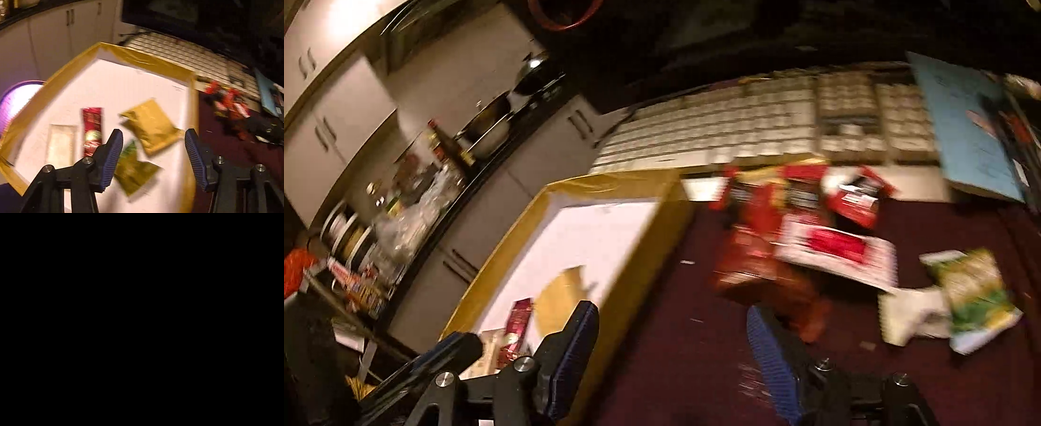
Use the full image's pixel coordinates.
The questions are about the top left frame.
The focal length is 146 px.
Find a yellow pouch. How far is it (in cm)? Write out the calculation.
Pixel: (154, 126)
Edge pixels: (135, 105), (168, 146)
Apparent size = sqrt((168 - 135)^2 + (146 - 105)^2) = 53 px
Real size ≈ 7.4 cm
Distance = focal length * real size / apparent size = 146 * 7.4 / 53 = 20.4 cm
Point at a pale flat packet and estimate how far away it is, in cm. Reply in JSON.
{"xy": [62, 145], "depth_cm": 15.1}
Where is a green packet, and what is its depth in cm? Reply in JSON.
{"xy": [135, 172], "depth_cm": 13.8}
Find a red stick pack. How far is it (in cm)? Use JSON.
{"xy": [92, 128], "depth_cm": 18.6}
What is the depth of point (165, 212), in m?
0.131
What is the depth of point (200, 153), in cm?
8.3
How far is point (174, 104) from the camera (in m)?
0.274
